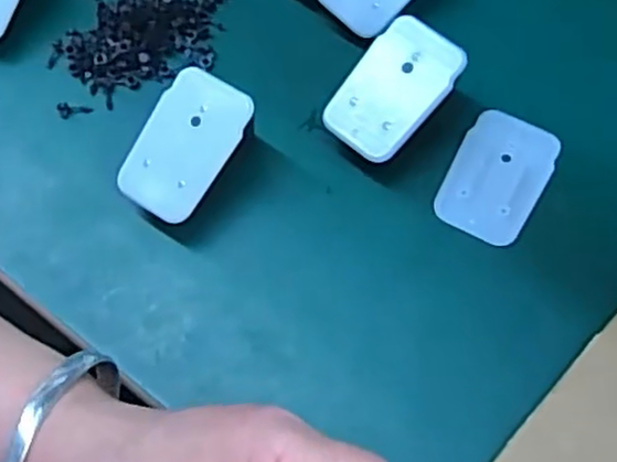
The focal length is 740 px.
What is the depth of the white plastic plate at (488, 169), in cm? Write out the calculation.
Endpoints: (524, 120), (467, 234)
Real span ~ 6.4 cm
Span in pixels = sqrt((524 - 467)**2 + (234 - 120)**2) = 127 px
Distance = focal length * real span / span in pixels = 740 * 6.4 / 127 = 37.3 cm
